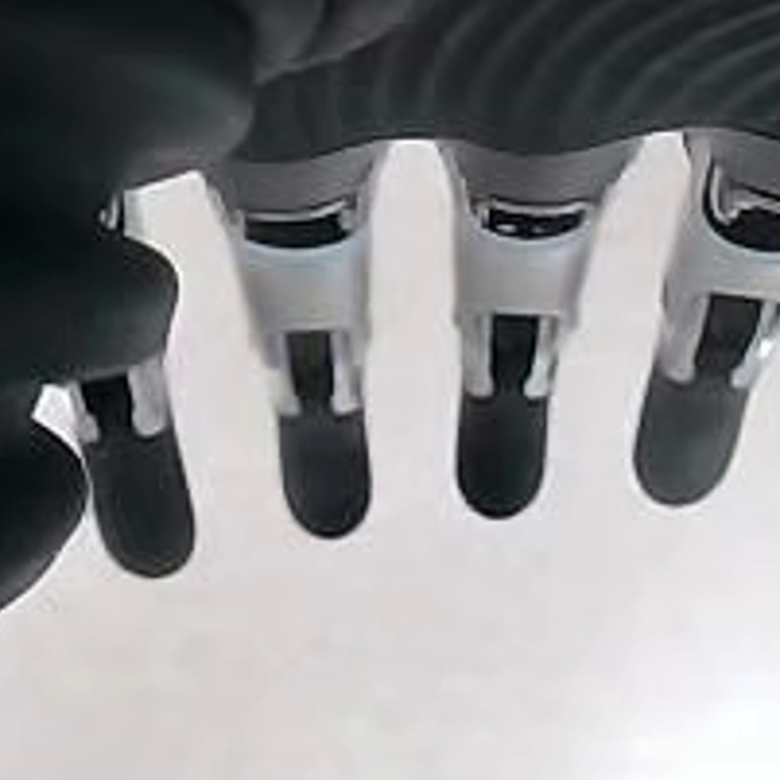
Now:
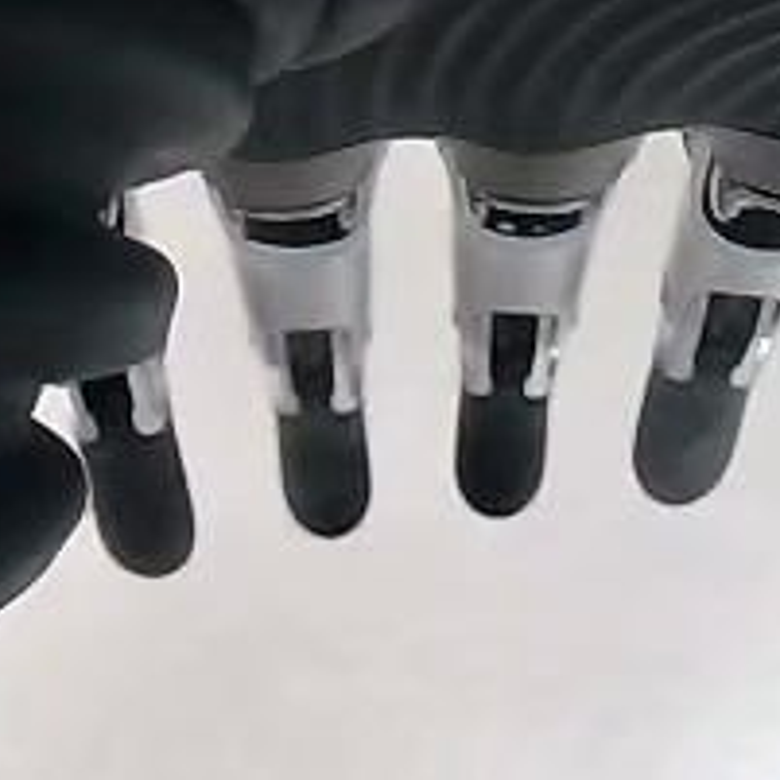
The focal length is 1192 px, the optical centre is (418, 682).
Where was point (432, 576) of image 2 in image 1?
[210, 568]
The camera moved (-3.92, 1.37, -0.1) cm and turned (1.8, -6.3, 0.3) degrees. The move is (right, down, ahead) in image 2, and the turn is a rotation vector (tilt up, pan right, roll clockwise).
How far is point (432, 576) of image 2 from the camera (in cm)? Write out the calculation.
Same point in image 1: (210, 568)
Lens distortion: small
With the camera's turn undone = (210, 568) rotated by (-1.8, 6.3, -0.3) degrees = (343, 608)
Parallax in x = 343 - 432 = -89 px
Pixels from centre = 343 - 418 = -75 px
Depth = (focal length × move right - pixels from centre × move ahead) / parallax = (1192 × (-3.92) - (-75) × (-0.1)) / (-89) = (-4672.64 - 7.5) / (-89) = -4680.14 / (-89) = 52.6 cm
